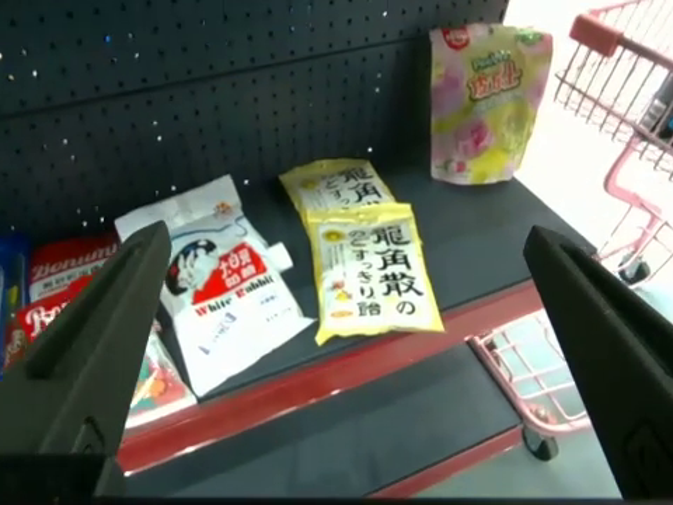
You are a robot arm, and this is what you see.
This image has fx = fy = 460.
Input: Order the point at [414, 441] and the point at [230, 335] by distance to the camera: which is closest?
Output: the point at [230, 335]
Input: Order the point at [354, 324] and the point at [150, 177] by distance to the camera: which is closest?
Output: the point at [354, 324]
Input: Order the point at [574, 436] and the point at [666, 103] by distance to the camera: which is closest?
Output: the point at [666, 103]
Input: Measure the point at [574, 436] to the point at [414, 441], straight line. Measure in centimeters. No need to be exact.
Output: Just about 40cm.
Input: Guess how far the point at [504, 28] is from the lens. Measure in centimeters. No need to be exact.
Output: Roughly 60cm from the viewpoint.
Input: distance the point at [666, 103] and the point at [354, 324]
Measure in centimeters. No need to be exact.
Output: That's roughly 45cm.
